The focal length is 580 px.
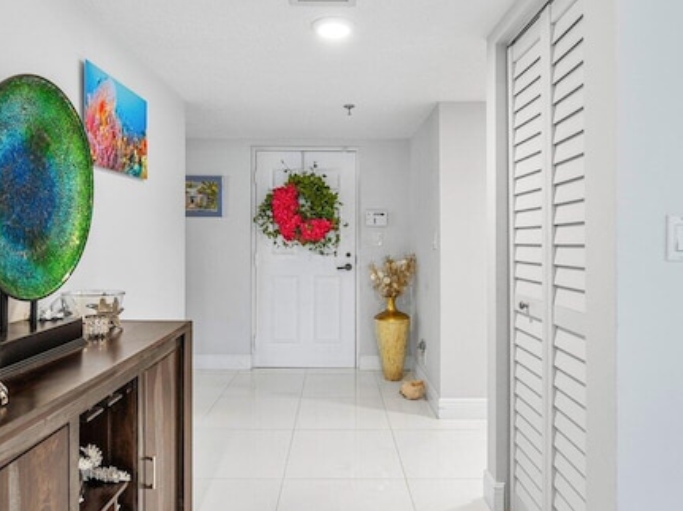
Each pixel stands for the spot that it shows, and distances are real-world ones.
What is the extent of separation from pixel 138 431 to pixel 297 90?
8.48 feet

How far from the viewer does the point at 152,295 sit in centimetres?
322

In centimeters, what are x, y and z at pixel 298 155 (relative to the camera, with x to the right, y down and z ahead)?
(-42, -95, 555)

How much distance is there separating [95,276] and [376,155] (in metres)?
3.61

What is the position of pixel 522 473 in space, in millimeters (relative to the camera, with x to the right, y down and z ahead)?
(769, 943, 2603)

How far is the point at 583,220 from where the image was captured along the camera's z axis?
193 centimetres

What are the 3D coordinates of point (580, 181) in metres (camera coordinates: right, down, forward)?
(0.76, -0.24, 1.98)

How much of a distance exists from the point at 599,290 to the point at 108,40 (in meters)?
2.27

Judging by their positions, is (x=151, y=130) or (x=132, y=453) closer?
(x=132, y=453)

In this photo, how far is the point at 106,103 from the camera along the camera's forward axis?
2522 millimetres

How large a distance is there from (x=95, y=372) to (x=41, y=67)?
1.23m

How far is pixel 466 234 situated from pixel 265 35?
2.15m

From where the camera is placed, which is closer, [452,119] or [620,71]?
[620,71]

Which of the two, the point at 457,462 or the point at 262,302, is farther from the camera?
the point at 262,302

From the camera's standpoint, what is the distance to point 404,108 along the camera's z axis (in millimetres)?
4302

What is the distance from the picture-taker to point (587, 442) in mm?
1849

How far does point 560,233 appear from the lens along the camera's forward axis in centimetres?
215

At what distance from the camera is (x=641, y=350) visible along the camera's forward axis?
5.45ft

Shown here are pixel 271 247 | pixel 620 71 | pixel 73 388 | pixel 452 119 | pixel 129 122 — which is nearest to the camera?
pixel 73 388

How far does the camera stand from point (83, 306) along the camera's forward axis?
1.93 m

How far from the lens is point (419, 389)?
464cm

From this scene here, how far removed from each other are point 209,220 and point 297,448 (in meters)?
2.70

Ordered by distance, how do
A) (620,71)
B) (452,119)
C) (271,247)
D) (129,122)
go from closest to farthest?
(620,71), (129,122), (452,119), (271,247)
